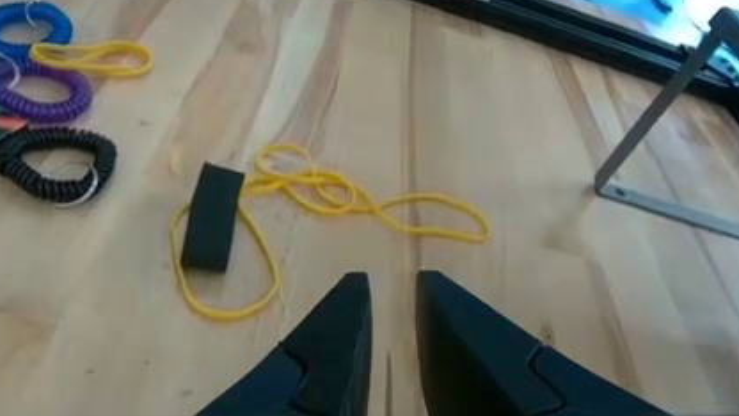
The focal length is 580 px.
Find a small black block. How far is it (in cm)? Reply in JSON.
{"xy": [212, 219], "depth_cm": 25.9}
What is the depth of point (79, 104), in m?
0.298
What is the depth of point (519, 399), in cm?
6.4
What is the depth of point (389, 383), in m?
0.242
